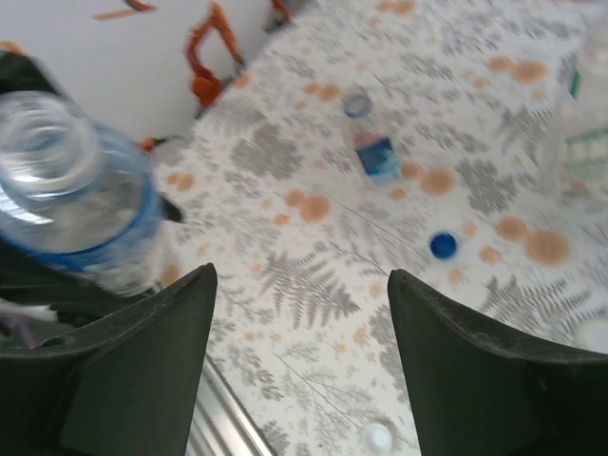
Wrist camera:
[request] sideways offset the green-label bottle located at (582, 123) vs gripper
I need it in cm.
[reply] right by 23.1 centimetres
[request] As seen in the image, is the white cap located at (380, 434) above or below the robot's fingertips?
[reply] below
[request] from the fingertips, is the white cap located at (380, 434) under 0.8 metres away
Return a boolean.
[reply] true
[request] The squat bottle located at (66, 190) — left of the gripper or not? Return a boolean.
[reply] true
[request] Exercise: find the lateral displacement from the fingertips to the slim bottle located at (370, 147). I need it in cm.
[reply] right by 7.3 centimetres
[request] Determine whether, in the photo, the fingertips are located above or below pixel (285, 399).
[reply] above
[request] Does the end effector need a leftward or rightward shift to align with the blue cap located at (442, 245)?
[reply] right
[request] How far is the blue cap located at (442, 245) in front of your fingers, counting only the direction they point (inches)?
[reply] 7.3 inches
